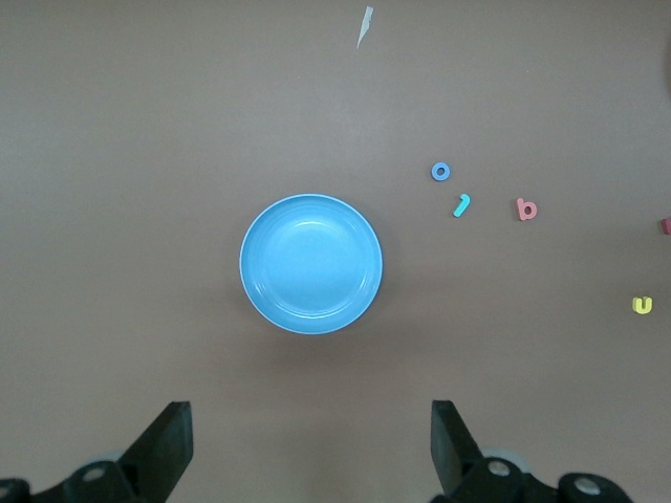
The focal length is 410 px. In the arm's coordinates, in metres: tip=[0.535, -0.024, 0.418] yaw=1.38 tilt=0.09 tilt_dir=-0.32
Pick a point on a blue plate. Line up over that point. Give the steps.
Blue plate: pixel (310, 254)
Spot straight below the gripper: (335, 246)
Error right in the image ≈ -0.035 m
Error up in the image ≈ -0.011 m
Image right, in the arm's axes = (cos(yaw), sin(yaw)) = (cos(1.38), sin(1.38)) = (0.190, 0.982)
Image up, in the arm's axes = (-sin(yaw), cos(yaw)) = (-0.982, 0.190)
Move = error right × image right + error up × image up = -0.035 × (0.190, 0.982) + (-0.011) × (-0.982, 0.190) = (0.004, -0.036) m
New position = tip + move = (0.535, -0.024) + (0.004, -0.036) = (0.539, -0.060) m
Distance to move = √(0.004² + (-0.036)²) = 0.036 m
Lined up before moving (within 0.02 m)? 0.036 ≥ 0.02, so no
